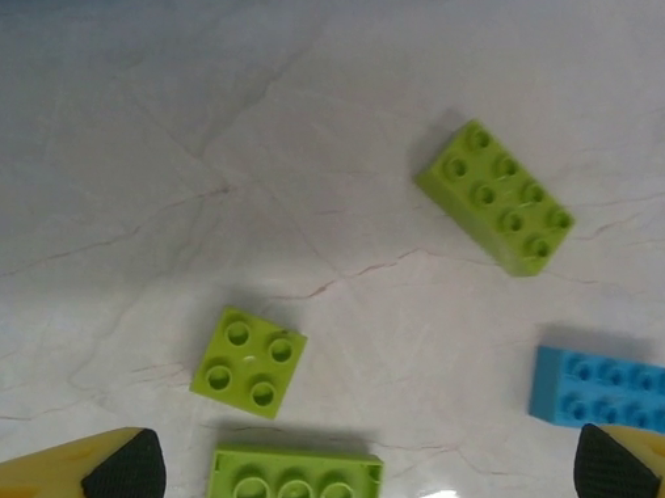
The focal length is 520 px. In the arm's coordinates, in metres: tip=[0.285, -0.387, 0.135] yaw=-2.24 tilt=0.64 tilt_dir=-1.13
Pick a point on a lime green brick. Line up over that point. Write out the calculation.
Lime green brick: pixel (251, 357)
Going straight down, the gripper lands at: (284, 387)
Gap right in the image: about -0.011 m
Gap up in the image: about 0.011 m
Image right, in the arm's axes = (cos(yaw), sin(yaw)) = (cos(-2.24), sin(-2.24)) = (-0.620, -0.784)
Image up, in the arm's axes = (-sin(yaw), cos(yaw)) = (0.784, -0.620)
Move = gap right * image right + gap up * image up = -0.011 * (-0.620, -0.784) + 0.011 * (0.784, -0.620) = (0.015, 0.002) m
New position = tip + move = (0.285, -0.387) + (0.015, 0.002) = (0.300, -0.385) m
Distance to move = sqrt(0.015^2 + 0.002^2) = 0.015 m
Lined up to begin with (within 0.02 m)? 0.015 < 0.02, so yes
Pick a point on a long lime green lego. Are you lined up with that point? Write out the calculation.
Long lime green lego: pixel (482, 186)
Going straight down, the gripper lands at: (284, 387)
Gap right in the image: about 0.076 m
Gap up in the image: about 0.076 m
Image right, in the arm's axes = (cos(yaw), sin(yaw)) = (cos(-2.24), sin(-2.24)) = (-0.620, -0.784)
Image up, in the arm's axes = (-sin(yaw), cos(yaw)) = (0.784, -0.620)
Move = gap right * image right + gap up * image up = 0.076 * (-0.620, -0.784) + 0.076 * (0.784, -0.620) = (0.012, -0.107) m
New position = tip + move = (0.285, -0.387) + (0.012, -0.107) = (0.297, -0.494) m
Distance to move = sqrt(0.012^2 + (-0.107)^2) = 0.108 m
Lined up (within 0.02 m)? 0.108 >= 0.02, so no
